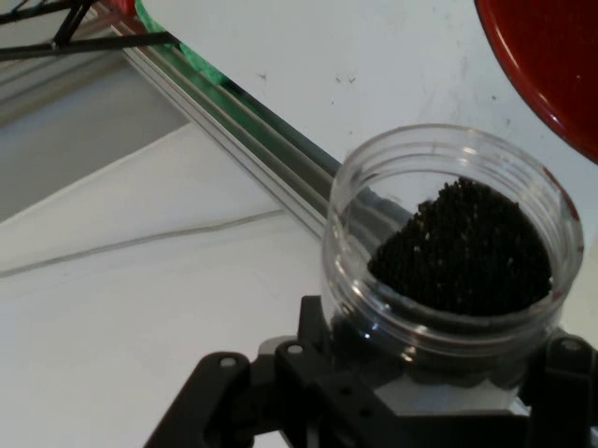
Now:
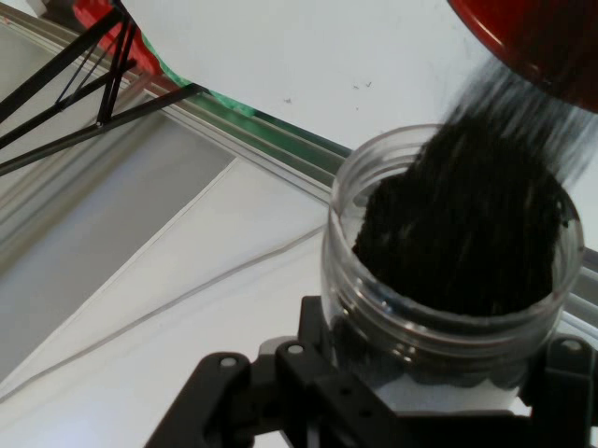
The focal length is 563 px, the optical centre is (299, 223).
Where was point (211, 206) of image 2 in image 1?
[151, 165]
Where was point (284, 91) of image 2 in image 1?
[262, 64]
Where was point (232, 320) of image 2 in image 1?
[143, 286]
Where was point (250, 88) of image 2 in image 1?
[227, 52]
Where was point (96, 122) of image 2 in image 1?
[51, 43]
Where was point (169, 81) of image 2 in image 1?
[140, 25]
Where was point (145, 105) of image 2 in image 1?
[109, 39]
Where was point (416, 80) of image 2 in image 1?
[402, 88]
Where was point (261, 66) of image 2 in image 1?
[244, 32]
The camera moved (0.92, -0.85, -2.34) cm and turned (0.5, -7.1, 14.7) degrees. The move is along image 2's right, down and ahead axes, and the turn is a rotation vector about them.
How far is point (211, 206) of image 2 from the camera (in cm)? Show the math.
Same point in image 1: (151, 165)
Lens distortion: small
Corrected for the turn = (151, 165) rotated by (-0.5, 7.1, -14.7) degrees = (214, 201)
Disparity in y = 201 - 206 = -5 px, too small to triangulate
Depth ≈ 89.2 cm
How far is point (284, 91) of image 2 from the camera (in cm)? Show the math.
Same point in image 1: (262, 64)
Lens distortion: small
Corrected for the turn = (262, 64) rotated by (-0.5, 7.1, -14.7) degrees = (293, 76)
Disparity in y = 76 - 91 = -15 px
Pixels from centre = 76 - 223 = -147 px
Depth = (focal length × move down - pixels from centre × move ahead) / disparity = (563 × (-0.85) - (-147) × (-2.34)) / (-15) = (-478.55 - 343.98) / (-15) = -822.53 / (-15) = 54.8 cm
